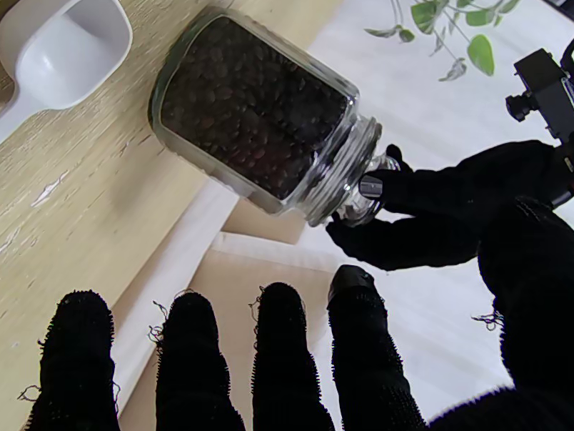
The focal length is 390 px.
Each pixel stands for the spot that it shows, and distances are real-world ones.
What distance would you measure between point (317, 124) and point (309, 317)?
393 millimetres

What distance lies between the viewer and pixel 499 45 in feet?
3.164

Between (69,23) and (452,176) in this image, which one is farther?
(452,176)

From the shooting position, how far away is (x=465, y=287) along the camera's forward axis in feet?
2.155

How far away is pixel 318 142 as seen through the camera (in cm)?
25.7

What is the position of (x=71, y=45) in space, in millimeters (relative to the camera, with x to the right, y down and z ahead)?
(-84, -66, 149)

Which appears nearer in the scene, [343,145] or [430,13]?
[343,145]

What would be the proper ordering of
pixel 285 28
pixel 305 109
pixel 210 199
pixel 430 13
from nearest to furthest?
pixel 305 109, pixel 285 28, pixel 210 199, pixel 430 13

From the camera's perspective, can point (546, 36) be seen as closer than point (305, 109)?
No

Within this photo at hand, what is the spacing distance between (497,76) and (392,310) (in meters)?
0.658

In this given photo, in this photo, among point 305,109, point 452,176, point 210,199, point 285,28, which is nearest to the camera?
point 305,109

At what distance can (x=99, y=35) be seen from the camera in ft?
0.496

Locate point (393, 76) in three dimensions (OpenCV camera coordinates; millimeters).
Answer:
(232, -303, 841)

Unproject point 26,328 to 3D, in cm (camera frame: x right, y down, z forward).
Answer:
(-20.4, 8.8, 30.7)

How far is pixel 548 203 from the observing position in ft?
0.852

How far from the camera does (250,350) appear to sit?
56.0cm

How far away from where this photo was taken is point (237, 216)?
0.637 meters

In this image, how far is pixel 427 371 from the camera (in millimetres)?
593

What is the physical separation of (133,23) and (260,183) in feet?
0.403

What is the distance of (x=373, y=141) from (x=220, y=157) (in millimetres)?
109

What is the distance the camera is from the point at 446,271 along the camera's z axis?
0.662 m

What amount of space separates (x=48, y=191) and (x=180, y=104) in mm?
96

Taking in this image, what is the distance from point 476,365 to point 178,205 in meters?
0.513
